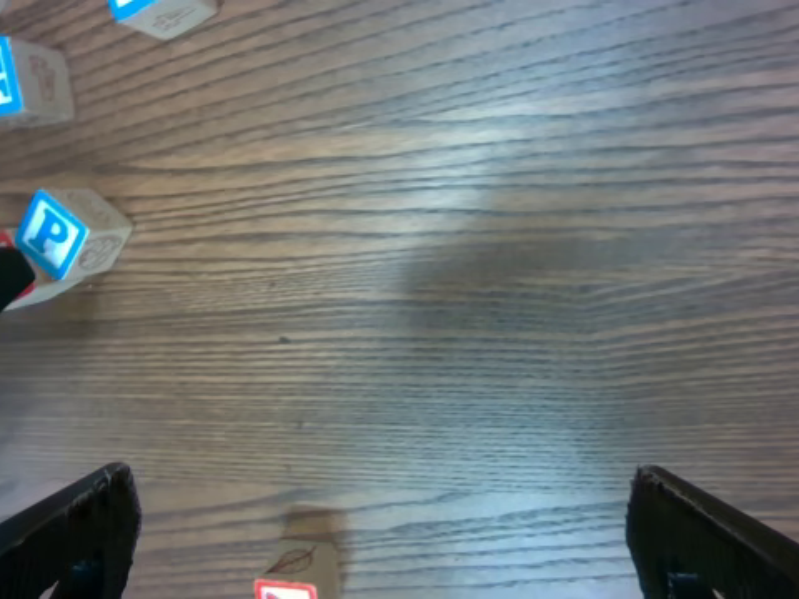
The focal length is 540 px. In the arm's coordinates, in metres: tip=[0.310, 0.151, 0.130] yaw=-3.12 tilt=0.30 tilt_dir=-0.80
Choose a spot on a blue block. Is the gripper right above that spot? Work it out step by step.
Blue block: pixel (49, 240)
Going straight down, the gripper lands at: (450, 314)
Gap right in the picture ≈ -0.170 m
Gap up in the picture ≈ 0.030 m
Picture right, in the arm's axes = (cos(yaw), sin(yaw)) = (cos(-3.12), sin(-3.12)) = (-1.000, -0.022)
Picture up, in the arm's axes = (-sin(yaw), cos(yaw)) = (0.022, -1.000)
Move = gap right × picture right + gap up × picture up = -0.170 × (-1.000, -0.022) + 0.030 × (0.022, -1.000) = (0.171, -0.026) m
Goal = tip + move = (0.310, 0.151) + (0.171, -0.026) = (0.481, 0.125) m
Length of the move = √(0.171² + (-0.026)²) = 0.173 m
Lined up (within 0.02 m)? 0.173 ≥ 0.02, so no
